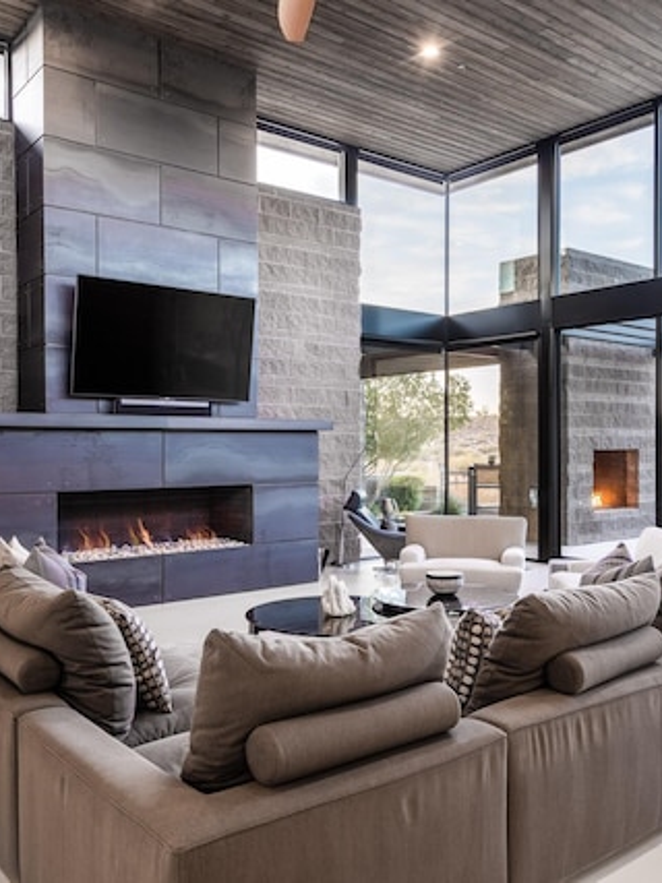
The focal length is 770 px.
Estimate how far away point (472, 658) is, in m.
2.340
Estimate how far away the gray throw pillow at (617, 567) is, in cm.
334.8
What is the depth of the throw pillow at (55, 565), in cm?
344.3
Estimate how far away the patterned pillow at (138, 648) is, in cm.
254.1
